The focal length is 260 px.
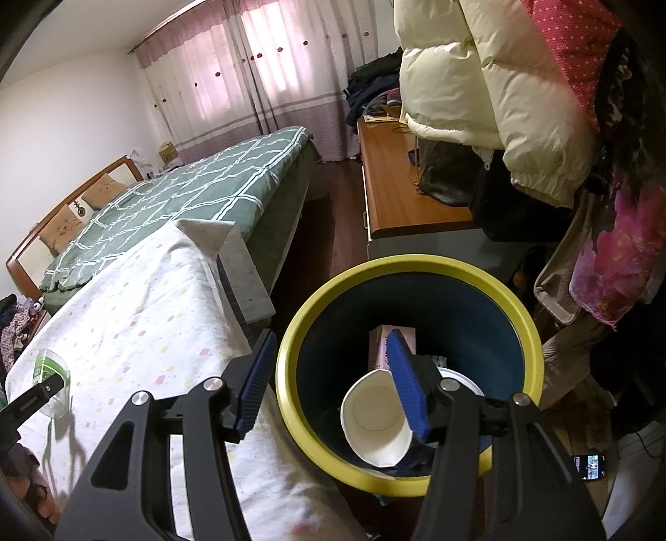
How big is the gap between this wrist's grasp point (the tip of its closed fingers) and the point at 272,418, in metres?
0.084

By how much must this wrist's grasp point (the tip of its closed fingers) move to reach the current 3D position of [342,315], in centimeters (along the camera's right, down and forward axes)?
(1.2, 1.1, 15.2)

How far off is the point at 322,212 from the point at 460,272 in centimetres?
182.2

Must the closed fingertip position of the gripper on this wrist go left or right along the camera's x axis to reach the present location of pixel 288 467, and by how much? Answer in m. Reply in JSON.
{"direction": "left", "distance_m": 0.026}

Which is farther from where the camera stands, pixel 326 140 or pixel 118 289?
pixel 326 140

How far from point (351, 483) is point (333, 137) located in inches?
112.23

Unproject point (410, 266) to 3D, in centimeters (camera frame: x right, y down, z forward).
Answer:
(8.8, -0.6, 27.1)

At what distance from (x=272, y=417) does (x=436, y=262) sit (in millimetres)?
218

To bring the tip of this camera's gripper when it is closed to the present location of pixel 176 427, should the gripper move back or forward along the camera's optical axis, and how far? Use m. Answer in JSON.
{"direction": "back", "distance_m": 0.069}

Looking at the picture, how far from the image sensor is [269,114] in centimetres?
240.5

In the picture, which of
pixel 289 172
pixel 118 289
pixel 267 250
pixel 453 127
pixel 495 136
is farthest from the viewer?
pixel 289 172

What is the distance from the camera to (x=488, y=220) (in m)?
0.332

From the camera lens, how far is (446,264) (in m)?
0.254

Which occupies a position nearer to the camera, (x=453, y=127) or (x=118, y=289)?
(x=453, y=127)

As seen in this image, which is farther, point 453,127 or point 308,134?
point 308,134

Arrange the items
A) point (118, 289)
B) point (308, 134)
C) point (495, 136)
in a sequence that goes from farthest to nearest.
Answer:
1. point (308, 134)
2. point (118, 289)
3. point (495, 136)

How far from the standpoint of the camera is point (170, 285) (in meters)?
0.251

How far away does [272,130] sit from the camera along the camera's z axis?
8.237 feet

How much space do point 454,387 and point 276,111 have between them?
3.031m

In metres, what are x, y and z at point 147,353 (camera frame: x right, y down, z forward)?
(-0.171, 0.076, 0.185)

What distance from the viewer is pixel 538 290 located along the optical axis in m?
0.239

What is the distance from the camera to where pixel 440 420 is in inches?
2.41

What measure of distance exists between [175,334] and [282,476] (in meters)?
0.155

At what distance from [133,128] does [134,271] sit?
133.68 inches

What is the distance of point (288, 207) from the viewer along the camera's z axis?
4.229 ft

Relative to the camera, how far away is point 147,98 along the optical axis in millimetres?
2135

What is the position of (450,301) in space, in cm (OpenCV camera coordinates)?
(13.8, 3.4, 26.9)
